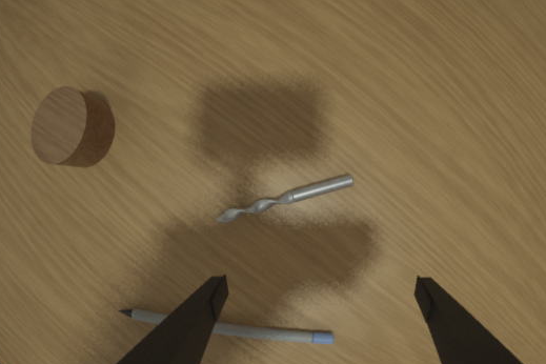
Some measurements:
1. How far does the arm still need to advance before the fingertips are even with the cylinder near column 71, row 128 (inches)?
1.6in
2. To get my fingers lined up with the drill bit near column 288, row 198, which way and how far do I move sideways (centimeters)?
left 1.8cm
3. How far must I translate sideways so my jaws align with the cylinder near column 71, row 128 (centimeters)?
left 13.3cm
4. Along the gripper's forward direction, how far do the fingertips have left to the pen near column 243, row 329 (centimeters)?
4.7cm
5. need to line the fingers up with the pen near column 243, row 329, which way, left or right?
left
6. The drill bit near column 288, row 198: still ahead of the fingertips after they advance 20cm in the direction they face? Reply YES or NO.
NO
